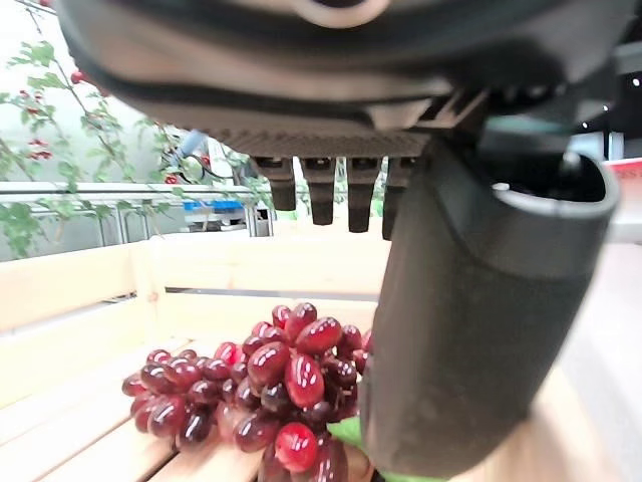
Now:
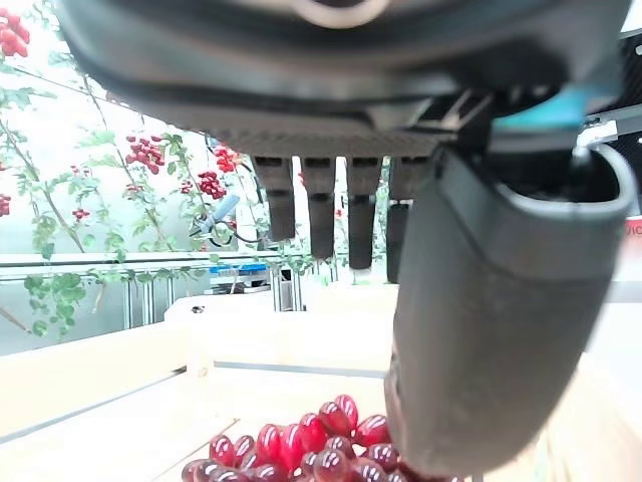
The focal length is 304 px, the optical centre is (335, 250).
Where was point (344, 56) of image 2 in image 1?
on the gripper
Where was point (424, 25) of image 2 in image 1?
on the gripper
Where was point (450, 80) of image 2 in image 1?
on the gripper
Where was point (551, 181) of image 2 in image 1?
on the gripper
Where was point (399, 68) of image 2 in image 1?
on the gripper
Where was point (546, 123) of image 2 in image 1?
moved
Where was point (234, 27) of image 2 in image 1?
on the gripper
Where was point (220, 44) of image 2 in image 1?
on the gripper
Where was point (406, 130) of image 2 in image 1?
on the gripper
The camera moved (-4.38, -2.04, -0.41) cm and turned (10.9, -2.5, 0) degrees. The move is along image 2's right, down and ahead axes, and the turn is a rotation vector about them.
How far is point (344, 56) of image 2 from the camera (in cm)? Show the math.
Same point in image 1: it moves with the camera, so can't triangulate
Depth by eye: about 5.1 cm
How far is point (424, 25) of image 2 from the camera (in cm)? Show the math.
Same point in image 1: it moves with the camera, so can't triangulate
Depth by eye: about 4.7 cm
